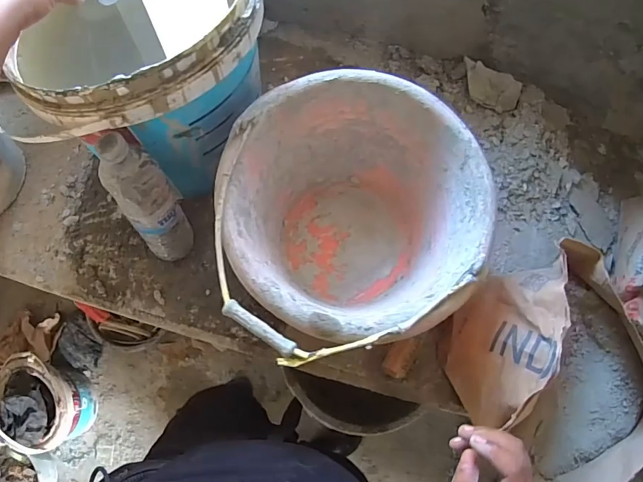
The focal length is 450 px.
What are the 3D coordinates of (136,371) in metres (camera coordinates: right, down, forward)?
(-0.626, 0.451, 1.405)

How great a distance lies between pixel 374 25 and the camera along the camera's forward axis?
69.4 centimetres

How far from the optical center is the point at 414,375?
584 mm

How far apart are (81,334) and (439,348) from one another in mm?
1240

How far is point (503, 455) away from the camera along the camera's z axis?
28.3cm

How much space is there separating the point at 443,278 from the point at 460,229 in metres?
0.063

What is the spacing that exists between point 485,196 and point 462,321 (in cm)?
18.9

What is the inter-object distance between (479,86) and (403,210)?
0.256 metres

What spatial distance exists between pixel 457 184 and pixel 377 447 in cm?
120.4

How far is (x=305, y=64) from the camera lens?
72.0cm

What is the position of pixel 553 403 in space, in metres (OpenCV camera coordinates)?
(0.336, 0.201, 0.533)

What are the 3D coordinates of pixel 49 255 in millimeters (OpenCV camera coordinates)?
(-417, 15, 604)

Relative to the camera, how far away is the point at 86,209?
24.64 inches

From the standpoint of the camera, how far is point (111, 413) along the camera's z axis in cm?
134.2

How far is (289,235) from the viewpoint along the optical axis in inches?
24.55

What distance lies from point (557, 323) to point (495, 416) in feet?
0.438

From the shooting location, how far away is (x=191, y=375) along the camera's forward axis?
1434mm

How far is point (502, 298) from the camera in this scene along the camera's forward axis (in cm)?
52.4
